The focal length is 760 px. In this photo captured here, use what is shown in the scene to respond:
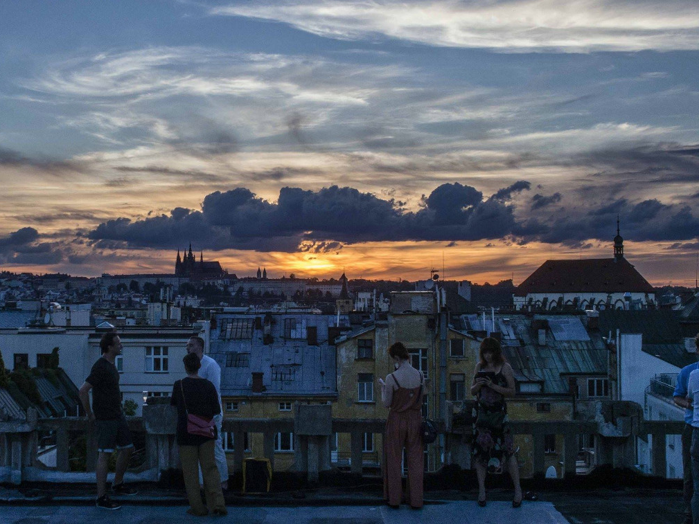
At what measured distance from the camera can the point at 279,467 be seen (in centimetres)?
3726

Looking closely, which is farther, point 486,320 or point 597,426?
point 486,320

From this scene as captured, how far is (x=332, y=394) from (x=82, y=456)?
18.2 metres

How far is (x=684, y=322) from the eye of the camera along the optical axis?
62.0 m

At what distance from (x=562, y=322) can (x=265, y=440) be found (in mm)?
41720

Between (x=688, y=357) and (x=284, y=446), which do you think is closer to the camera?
(x=284, y=446)

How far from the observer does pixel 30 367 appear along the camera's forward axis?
128 feet

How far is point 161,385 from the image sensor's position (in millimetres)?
40388

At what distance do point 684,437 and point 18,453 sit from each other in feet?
27.2

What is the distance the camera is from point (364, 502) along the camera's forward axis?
30.7 feet

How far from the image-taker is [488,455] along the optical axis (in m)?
9.13

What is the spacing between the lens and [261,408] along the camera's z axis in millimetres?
39387

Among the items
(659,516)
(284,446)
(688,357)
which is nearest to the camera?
(659,516)

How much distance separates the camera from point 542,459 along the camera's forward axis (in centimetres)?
1019

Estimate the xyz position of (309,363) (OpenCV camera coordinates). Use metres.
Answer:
(-2.24, 5.65, 42.41)

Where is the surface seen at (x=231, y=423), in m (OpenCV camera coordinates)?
(-1.58, 2.16, 10.18)

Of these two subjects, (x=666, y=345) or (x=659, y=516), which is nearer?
(x=659, y=516)

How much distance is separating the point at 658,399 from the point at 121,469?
32102mm

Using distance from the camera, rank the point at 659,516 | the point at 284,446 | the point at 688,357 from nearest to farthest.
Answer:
the point at 659,516
the point at 284,446
the point at 688,357

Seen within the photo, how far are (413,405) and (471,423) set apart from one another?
1.01 metres

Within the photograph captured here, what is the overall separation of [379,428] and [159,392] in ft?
106

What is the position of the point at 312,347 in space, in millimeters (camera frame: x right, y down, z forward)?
(-2160, 4923, 43851)

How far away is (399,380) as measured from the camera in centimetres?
895
